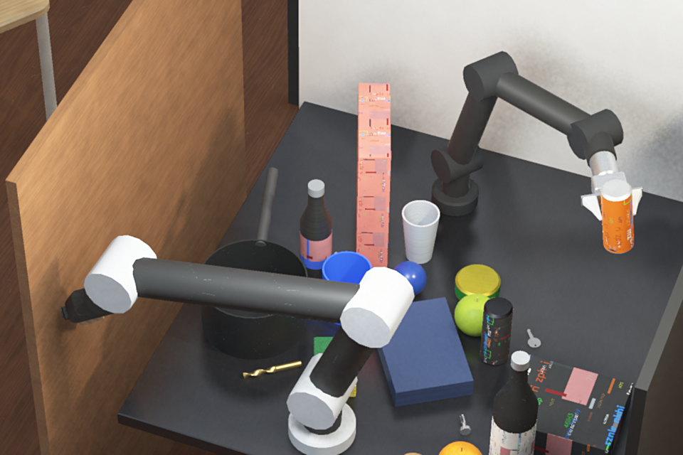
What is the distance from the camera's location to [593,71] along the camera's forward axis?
172.44 inches

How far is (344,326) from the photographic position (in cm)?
379.6

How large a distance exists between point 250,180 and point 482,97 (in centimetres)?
149.0

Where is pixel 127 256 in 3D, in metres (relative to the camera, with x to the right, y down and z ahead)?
(-0.362, 0.049, 3.900)

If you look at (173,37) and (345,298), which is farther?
(173,37)

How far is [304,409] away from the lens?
398.9 centimetres

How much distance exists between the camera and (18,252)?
3.900m

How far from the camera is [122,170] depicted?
4236 mm

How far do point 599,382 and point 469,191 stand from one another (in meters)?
0.556

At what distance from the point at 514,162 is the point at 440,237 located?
263mm

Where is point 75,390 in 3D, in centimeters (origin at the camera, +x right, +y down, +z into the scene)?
(-49.8, 30.5, 430.8)

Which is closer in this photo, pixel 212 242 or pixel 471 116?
pixel 471 116

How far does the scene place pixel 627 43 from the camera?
169.38 inches

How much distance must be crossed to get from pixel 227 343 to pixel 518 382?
61.9 cm

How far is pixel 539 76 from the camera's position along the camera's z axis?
14.562ft

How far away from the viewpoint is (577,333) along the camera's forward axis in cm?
427.2

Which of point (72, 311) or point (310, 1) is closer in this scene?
point (72, 311)

